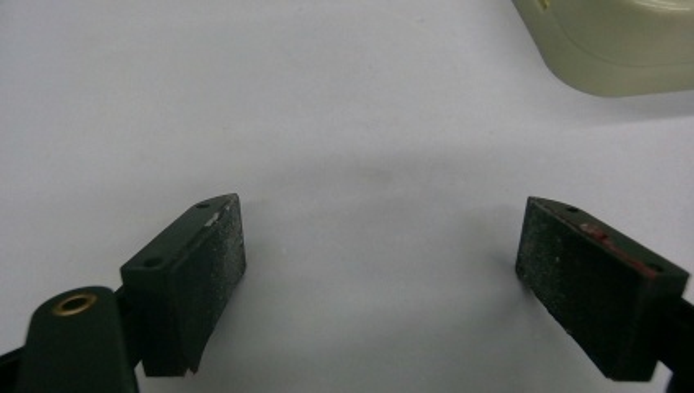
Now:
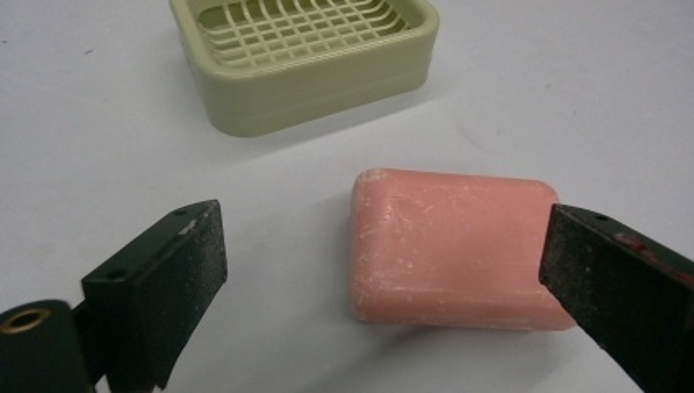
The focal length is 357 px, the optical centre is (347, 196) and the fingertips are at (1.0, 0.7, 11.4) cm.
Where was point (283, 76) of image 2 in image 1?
out of view
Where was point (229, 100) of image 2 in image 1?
[630, 42]
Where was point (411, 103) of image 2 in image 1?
out of view
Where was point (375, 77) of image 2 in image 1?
out of view
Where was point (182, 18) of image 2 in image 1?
out of view
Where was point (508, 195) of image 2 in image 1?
out of view
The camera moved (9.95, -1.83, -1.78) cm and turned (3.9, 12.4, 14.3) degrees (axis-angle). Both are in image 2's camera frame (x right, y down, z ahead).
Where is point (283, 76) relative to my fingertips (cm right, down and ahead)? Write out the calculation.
Match in image 1: out of view, so can't triangulate
Depth ≈ 15.0 cm
Right of the camera = (x - centre x) * depth / focal length = (283 - 347) * 15.0 / 357 = -2.7 cm
Down from the camera = (y - centre y) * depth / focal length = (76 - 196) * 15.0 / 357 = -5.0 cm
Offset = (right, down, depth) - fingertips = (-2.7, -5.0, 15.0) - (1.0, 0.7, 11.4) = (-3.7, -5.7, 3.6) cm
Would the fingertips close on that exact spot? no
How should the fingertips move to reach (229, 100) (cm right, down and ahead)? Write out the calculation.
Match in image 1: (630, 42)
Lens distortion: small
Without the rotation = (630, 42) rotated by (-3.9, -12.4, -14.3) degrees = (481, 39)
Parallax in x = 481 - 229 = 252 px
Pixels from centre = 481 - 347 = 134 px
Depth = (focal length * move right - pixels from centre * move ahead) / parallax = (357 * 9.95 - 134 * (-1.78)) / 252 = (3552.15 - (-238.52)) / 252 = 3790.67 / 252 = 15.0 cm
Right of the camera = (x - centre x) * depth / focal length = (229 - 347) * 15.0 / 357 = -5.0 cm
Down from the camera = (y - centre y) * depth / focal length = (100 - 196) * 15.0 / 357 = -4.0 cm
Offset = (right, down, depth) - fingertips = (-5.0, -4.0, 15.0) - (1.0, 0.7, 11.4) = (-6.0, -4.7, 3.6) cm
Would the fingertips close on that exact spot? no
